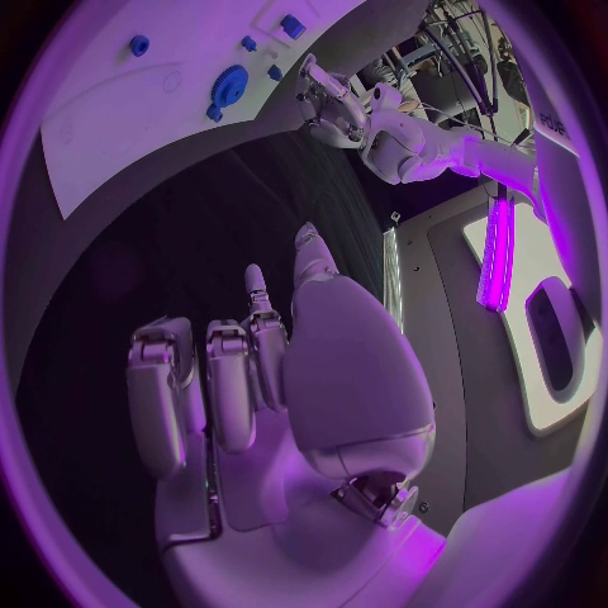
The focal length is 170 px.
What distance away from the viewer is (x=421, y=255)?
1.931m

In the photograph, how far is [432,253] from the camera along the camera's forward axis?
5.841 ft

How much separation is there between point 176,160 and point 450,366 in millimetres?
1809

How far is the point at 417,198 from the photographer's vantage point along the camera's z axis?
2.292 meters

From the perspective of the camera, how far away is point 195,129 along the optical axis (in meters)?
0.186

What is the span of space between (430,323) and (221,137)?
74.47 inches

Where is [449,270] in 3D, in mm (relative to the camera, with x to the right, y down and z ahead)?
(1684, -299, 1475)

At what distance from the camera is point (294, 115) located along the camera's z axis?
457mm

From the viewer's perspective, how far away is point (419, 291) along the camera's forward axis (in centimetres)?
167.3

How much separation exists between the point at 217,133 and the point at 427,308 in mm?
1979

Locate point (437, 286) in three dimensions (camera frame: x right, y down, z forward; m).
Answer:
(1.515, -0.147, 1.511)

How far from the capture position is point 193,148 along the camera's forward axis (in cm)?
22.8

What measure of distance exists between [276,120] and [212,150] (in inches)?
9.75

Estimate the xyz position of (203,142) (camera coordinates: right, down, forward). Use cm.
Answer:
(-18.4, -24.6, 23.8)

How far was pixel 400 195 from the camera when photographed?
2.431m

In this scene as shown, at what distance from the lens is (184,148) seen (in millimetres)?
207

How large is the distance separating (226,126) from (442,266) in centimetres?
224.6
